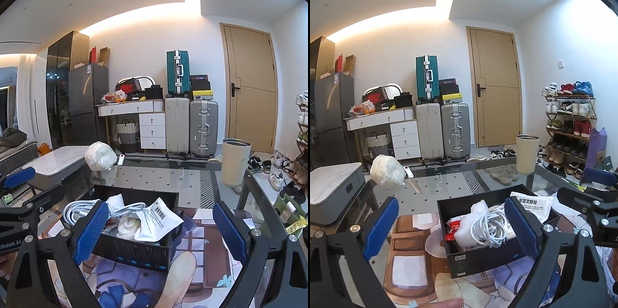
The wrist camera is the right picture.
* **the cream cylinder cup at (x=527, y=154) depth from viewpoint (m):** 0.445
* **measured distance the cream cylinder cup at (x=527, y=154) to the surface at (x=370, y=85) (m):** 2.357
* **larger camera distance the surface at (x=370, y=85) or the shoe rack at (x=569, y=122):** surface at (x=370, y=85)
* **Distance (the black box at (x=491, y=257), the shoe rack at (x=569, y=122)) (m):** 1.751
